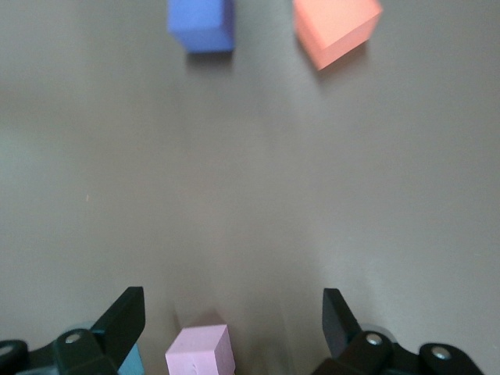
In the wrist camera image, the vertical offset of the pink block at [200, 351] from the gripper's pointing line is 0.135 metres down.
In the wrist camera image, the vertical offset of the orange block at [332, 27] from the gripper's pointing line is 0.210 metres up.
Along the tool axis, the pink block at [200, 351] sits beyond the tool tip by 0.167 metres.
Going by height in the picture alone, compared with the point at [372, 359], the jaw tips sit higher.
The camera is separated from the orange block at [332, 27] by 0.295 metres.
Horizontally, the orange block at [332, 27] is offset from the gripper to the right.
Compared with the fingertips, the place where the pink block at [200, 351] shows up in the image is lower.
